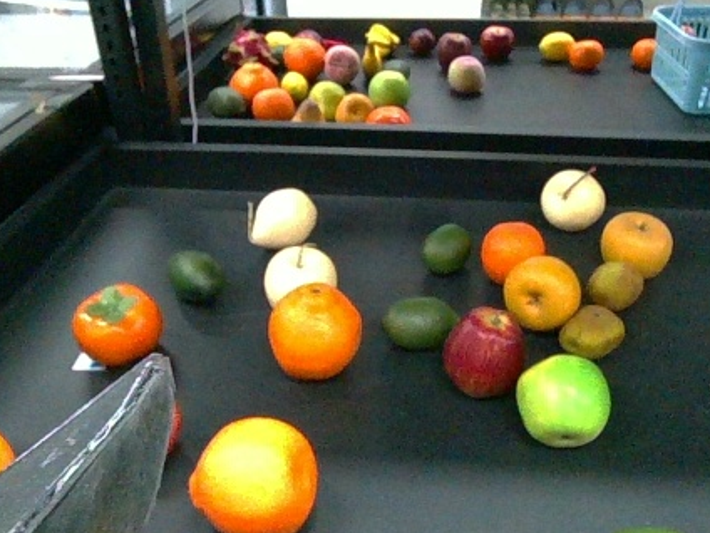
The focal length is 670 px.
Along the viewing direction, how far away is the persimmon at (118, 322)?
~69.5 centimeters
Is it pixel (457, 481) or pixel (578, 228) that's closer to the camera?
pixel (457, 481)
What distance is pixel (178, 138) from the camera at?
~109.8 centimeters
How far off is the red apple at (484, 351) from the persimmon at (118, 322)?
~37.2 centimeters
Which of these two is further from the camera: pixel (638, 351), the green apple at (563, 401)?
pixel (638, 351)
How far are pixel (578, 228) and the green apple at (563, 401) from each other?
~42.1 centimeters
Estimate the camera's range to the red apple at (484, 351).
~64.5 centimeters
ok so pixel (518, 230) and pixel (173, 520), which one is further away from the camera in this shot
pixel (518, 230)
